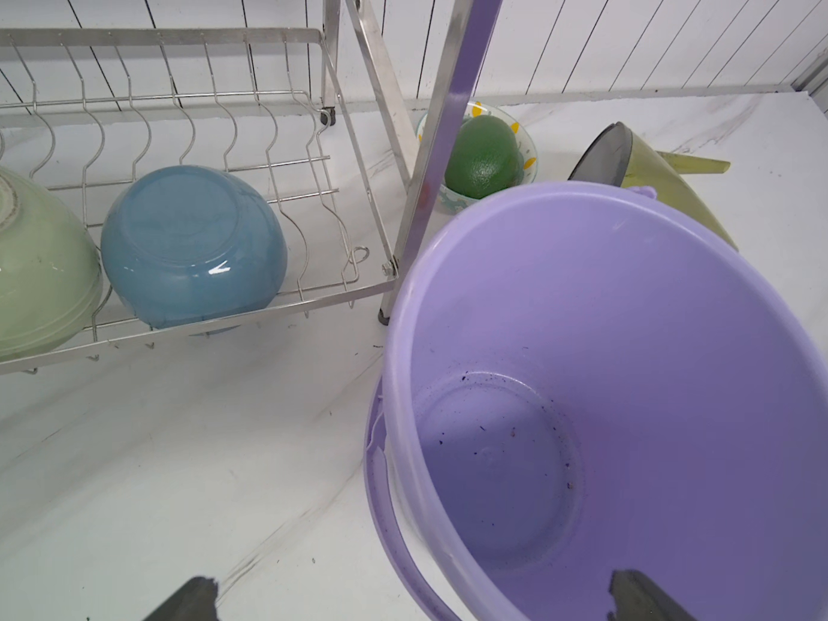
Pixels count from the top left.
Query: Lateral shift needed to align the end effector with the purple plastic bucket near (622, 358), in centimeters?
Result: right by 14.3
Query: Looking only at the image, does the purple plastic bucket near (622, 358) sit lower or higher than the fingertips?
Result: higher
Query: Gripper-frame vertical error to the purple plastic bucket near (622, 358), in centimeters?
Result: down by 2.9
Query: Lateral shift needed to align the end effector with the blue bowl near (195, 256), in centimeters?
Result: left by 12.2
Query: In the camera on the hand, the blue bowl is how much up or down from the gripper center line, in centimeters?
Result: up by 3.2
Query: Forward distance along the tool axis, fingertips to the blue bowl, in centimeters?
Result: 17.9
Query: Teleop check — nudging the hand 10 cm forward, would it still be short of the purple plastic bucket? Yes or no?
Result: yes
